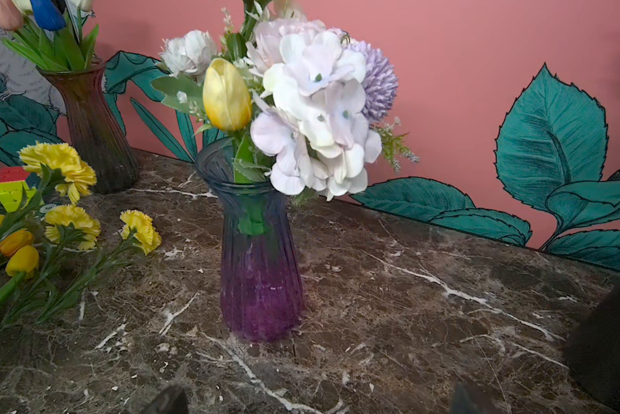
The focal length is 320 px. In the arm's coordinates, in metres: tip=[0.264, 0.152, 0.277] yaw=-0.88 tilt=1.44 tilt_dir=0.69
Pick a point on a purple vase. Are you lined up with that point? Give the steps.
Purple vase: at (260, 287)
Going straight down, the gripper lands: below the image
Gap right in the image ~ -0.060 m
Gap up in the image ~ 0.200 m
Image right, in the arm's axes = (cos(yaw), sin(yaw)) = (cos(-0.88), sin(-0.88)) = (0.637, -0.771)
Image up, in the arm's axes = (-sin(yaw), cos(yaw)) = (0.771, 0.637)
Move = gap right * image right + gap up * image up = -0.060 * (0.637, -0.771) + 0.200 * (0.771, 0.637) = (0.116, 0.174) m
Target = tip + move = (0.264, 0.152) + (0.116, 0.174) = (0.380, 0.326) m
Distance to move = sqrt(0.116**2 + 0.174**2) = 0.209 m
Lined up (within 0.02 m)? 0.209 >= 0.02, so no
